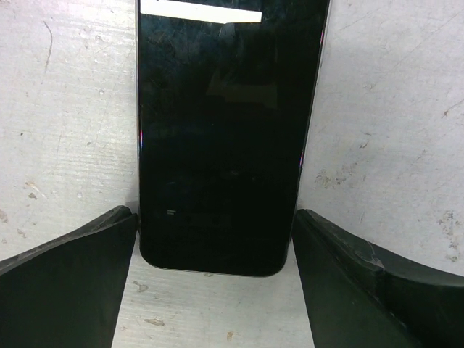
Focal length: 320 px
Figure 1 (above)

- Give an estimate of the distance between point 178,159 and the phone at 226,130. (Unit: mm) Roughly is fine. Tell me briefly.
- Straight line: 24 millimetres.
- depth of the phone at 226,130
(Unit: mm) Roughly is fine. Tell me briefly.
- Depth: 133 millimetres.
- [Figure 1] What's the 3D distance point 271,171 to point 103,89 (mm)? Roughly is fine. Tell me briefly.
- About 80 millimetres, straight-line.
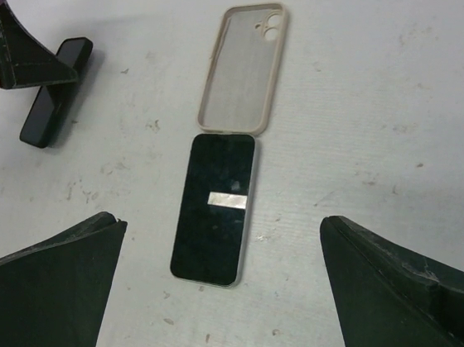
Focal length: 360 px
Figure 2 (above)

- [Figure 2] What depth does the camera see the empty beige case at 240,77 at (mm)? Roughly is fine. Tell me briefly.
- That's 383 millimetres.
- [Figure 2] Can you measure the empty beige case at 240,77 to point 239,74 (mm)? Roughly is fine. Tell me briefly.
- That's roughly 6 millimetres.
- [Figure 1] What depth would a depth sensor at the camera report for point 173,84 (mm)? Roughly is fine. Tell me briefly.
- About 126 millimetres.
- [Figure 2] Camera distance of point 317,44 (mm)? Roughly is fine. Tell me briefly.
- The camera is 365 millimetres from point 317,44.
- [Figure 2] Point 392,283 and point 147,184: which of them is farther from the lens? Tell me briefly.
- The more distant is point 147,184.
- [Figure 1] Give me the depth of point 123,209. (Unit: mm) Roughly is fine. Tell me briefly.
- It's 135 millimetres away.
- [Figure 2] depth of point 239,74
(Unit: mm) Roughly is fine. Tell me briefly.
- About 386 millimetres.
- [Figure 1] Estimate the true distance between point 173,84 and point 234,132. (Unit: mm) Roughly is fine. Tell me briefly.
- Looks like 32 millimetres.
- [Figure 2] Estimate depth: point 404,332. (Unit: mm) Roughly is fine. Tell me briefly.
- Estimated at 82 millimetres.
